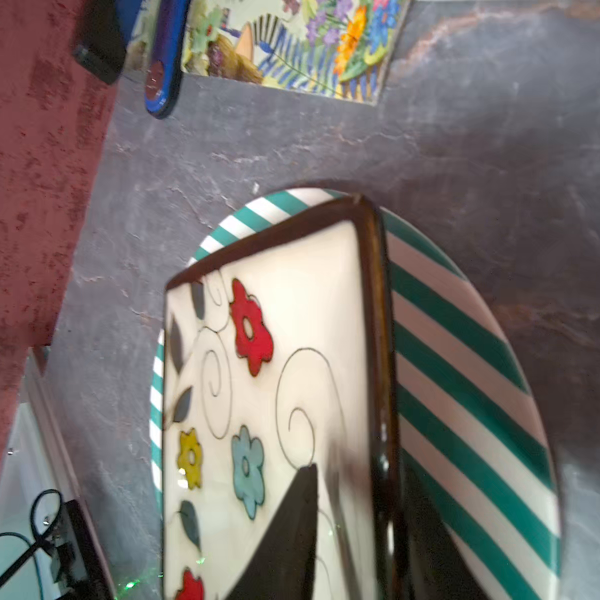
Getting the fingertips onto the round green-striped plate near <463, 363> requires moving 42 mm right, 9 mm up and 41 mm forward.
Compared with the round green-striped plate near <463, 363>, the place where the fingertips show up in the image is lower.
